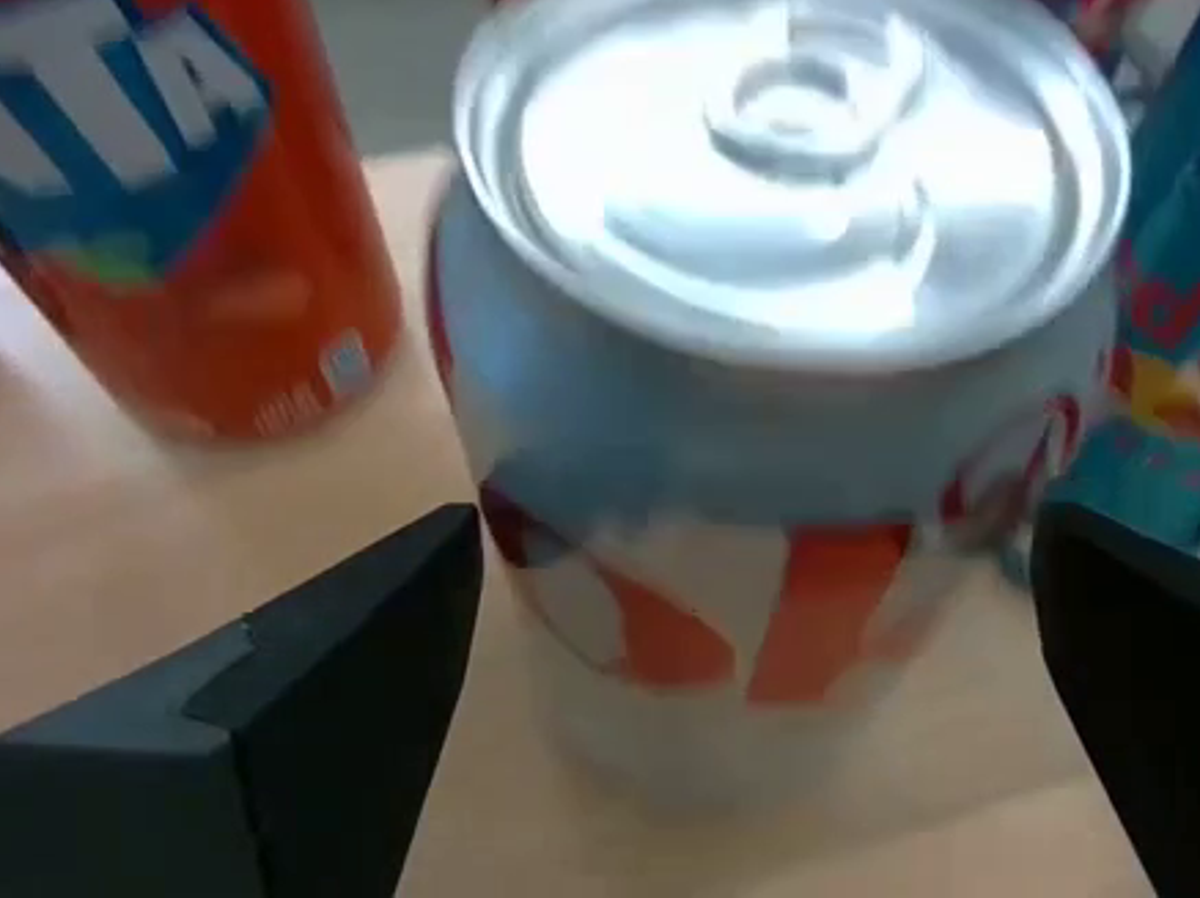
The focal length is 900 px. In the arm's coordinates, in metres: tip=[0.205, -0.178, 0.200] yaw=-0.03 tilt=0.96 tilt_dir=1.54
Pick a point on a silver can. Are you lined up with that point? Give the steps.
Silver can: pixel (775, 319)
Spot straight below the gripper: (779, 554)
Gap right in the image ≈ -0.005 m
Gap up in the image ≈ -0.002 m
Image right, in the arm's axes = (cos(yaw), sin(yaw)) = (cos(-0.03), sin(-0.03)) = (1.000, -0.030)
Image up, in the arm's axes = (-sin(yaw), cos(yaw)) = (0.030, 1.000)
Move = gap right · image right + gap up · image up = -0.005 · (1.000, -0.030) + (-0.002) · (0.030, 1.000) = (-0.005, -0.002) m
Goal = tip + move = (0.205, -0.178) + (-0.005, -0.002) = (0.200, -0.180) m
Distance to move = √((-0.005)² + (-0.002)²) = 0.005 m
Lined up (within 0.02 m)? 0.005 < 0.02, so yes
